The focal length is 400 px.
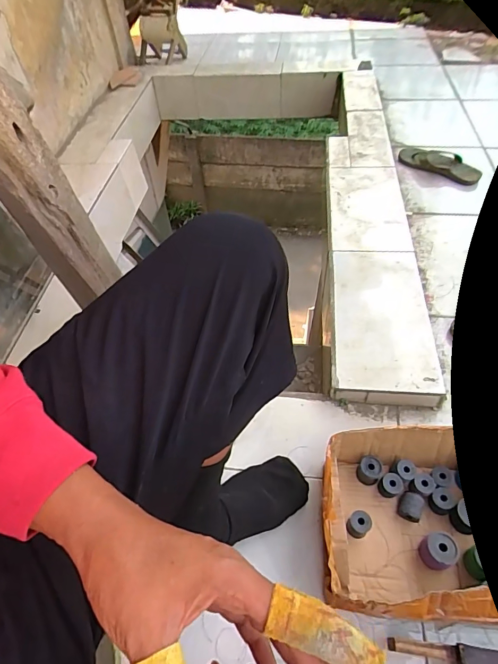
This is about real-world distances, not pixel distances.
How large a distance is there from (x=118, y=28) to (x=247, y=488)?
2170 millimetres

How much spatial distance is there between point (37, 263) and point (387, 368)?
0.82 m

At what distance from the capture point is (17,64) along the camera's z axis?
4.010 feet

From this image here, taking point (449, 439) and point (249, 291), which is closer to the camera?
point (249, 291)

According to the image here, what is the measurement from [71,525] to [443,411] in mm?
705

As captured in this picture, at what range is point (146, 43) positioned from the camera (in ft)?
6.69

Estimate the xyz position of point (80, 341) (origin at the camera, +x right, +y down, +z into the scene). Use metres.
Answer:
(-0.154, 0.008, 0.362)

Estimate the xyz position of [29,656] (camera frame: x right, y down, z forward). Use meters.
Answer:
(-0.157, 0.232, 0.284)

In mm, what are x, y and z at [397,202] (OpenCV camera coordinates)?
(415, -362, 1106)

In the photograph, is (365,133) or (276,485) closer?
(276,485)

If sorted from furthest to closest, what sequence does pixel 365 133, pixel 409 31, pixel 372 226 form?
pixel 409 31
pixel 365 133
pixel 372 226

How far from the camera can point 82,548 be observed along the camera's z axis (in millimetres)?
249

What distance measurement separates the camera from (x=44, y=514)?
0.865 feet

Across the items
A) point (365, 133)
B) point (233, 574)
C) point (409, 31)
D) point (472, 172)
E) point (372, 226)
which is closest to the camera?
point (233, 574)

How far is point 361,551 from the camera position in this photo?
617 millimetres

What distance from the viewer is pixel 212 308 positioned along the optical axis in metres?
0.34

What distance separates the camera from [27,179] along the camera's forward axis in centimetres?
61.9

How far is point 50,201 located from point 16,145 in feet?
0.30

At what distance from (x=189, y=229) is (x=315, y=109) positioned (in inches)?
71.94

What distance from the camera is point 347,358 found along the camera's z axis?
2.612 feet

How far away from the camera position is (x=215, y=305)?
0.34 meters

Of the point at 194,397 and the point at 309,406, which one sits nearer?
the point at 194,397

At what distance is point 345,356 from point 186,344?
0.52 m
